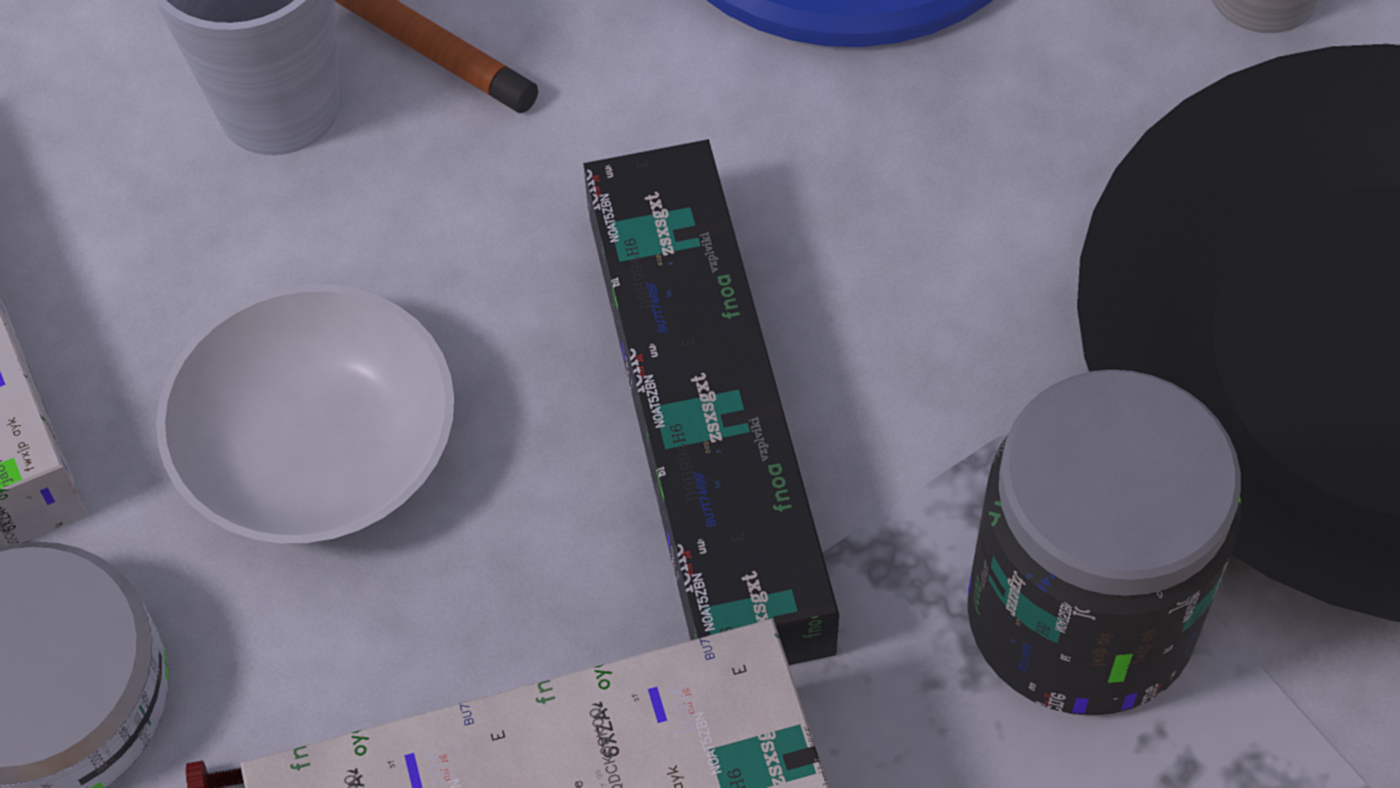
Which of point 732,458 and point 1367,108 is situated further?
point 1367,108

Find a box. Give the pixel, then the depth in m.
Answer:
(708, 401), 0.829 m

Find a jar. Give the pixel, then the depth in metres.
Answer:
[1102,541], 0.722 metres

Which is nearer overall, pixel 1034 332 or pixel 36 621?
pixel 36 621

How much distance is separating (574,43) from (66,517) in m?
0.268

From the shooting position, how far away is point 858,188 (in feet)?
2.998

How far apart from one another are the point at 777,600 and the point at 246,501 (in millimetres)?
192

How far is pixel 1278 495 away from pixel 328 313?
338 millimetres

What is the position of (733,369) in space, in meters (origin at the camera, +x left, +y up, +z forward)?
(-0.011, 0.008, 0.835)

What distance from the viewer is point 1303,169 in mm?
905

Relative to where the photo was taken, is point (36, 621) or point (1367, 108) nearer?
point (36, 621)

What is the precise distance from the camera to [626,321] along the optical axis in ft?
2.774

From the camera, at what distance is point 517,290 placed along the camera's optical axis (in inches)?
35.20

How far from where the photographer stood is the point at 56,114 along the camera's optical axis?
93.8 cm

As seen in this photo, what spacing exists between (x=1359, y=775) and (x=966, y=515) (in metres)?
0.155

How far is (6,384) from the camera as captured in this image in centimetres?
83.5

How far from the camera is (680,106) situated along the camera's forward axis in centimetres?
93.4

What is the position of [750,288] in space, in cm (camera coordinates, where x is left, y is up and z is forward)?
(-1.8, 3.9, 89.3)

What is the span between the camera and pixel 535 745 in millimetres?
741
